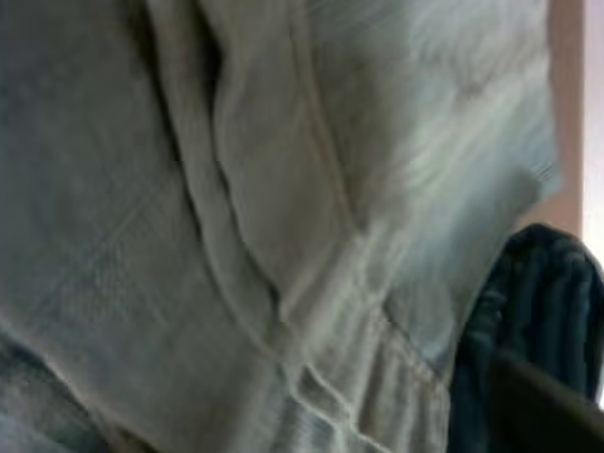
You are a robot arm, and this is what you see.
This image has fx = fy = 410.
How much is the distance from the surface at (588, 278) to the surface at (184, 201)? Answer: 19.7 centimeters
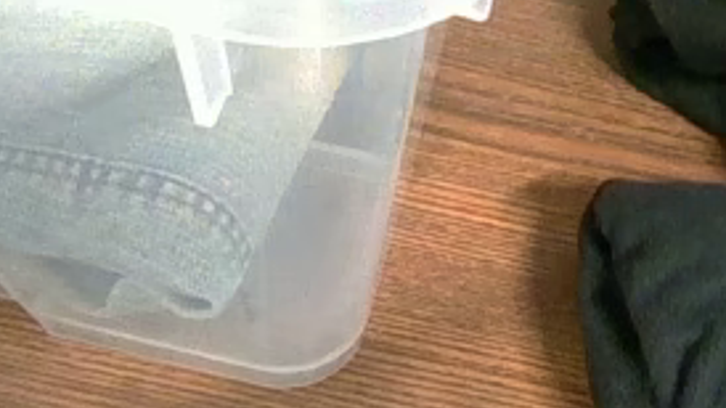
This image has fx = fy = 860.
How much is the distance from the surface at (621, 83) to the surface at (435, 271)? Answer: 9.5 centimeters
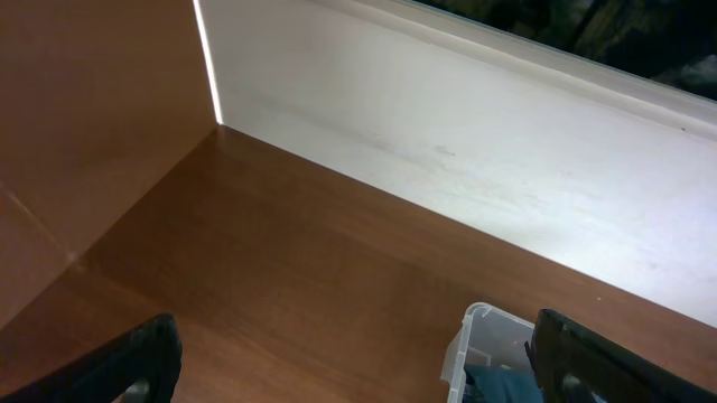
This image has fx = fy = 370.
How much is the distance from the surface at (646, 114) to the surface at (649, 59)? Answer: 26.6 centimeters
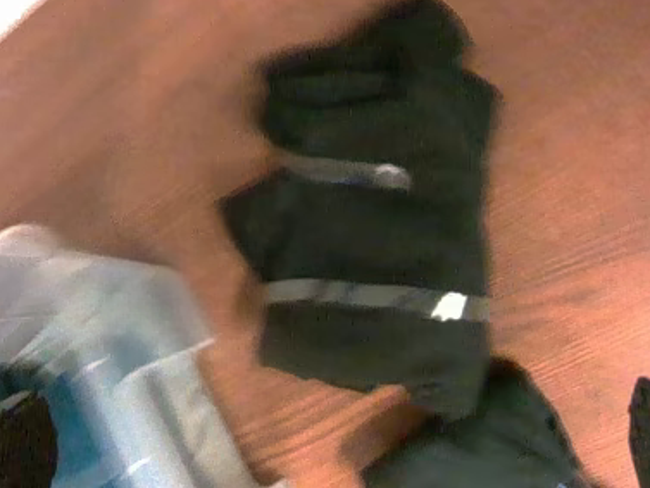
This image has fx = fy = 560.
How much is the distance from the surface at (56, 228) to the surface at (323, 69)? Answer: 25.8 centimeters
